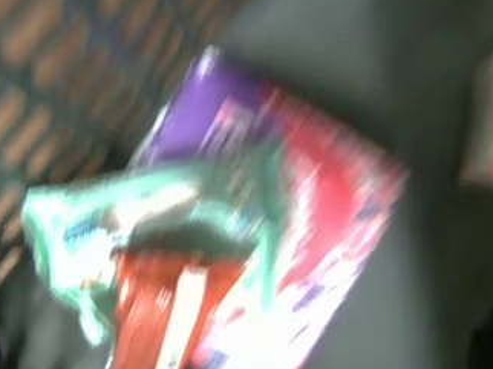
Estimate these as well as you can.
Distance from the fingertips to the orange glossy snack packet seen at (x=173, y=288): 95 millimeters.
Looking down the gripper's axis, the fingertips are behind the mint-green packet seen at (x=198, y=205) by 100 millimeters.
With the gripper as reference, the mint-green packet seen at (x=198, y=205) sits to the left.
